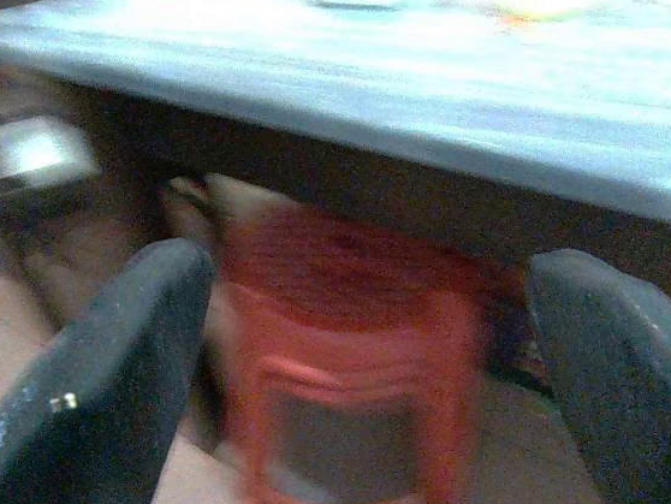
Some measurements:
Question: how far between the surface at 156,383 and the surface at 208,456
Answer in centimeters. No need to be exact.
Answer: 90 cm

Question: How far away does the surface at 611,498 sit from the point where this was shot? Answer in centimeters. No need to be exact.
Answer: 7 cm

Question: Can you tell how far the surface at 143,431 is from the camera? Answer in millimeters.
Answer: 68 mm

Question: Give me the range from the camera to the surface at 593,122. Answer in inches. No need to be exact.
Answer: 9 in

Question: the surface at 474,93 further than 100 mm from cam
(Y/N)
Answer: Y

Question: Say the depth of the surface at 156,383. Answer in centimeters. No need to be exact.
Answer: 7 cm

